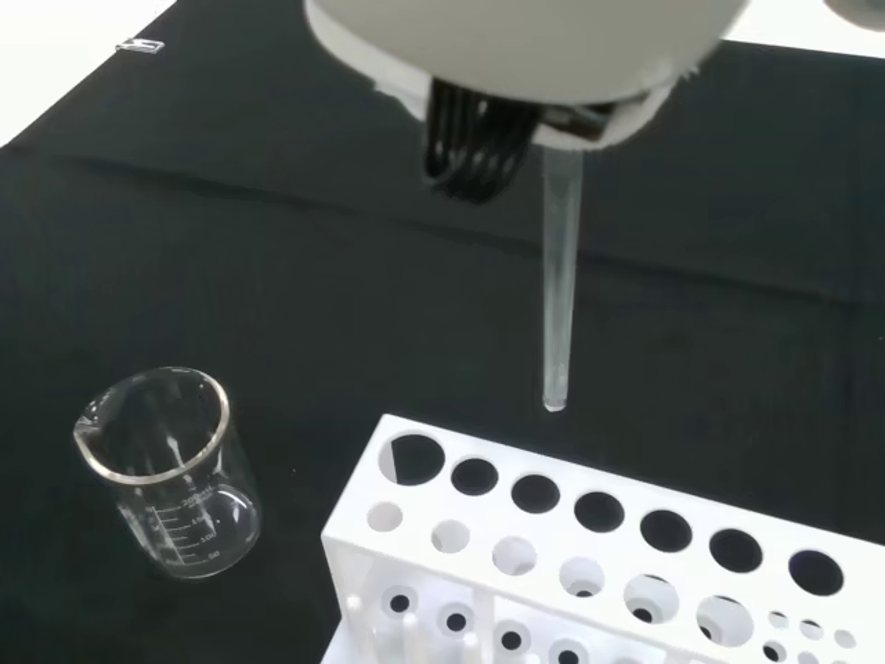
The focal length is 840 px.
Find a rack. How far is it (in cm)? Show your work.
Pixel: (581, 547)
Edge pixels: (321, 539), (856, 539)
Apparent span = 856 − 321 = 535 px
True span ≈ 22.7 cm
Distance from the camera = focal length × true span / apparent span = 840 × 22.7 / 535 = 35.6 cm
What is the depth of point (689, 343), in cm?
56.0
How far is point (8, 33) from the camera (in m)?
0.901
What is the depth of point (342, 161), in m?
0.720
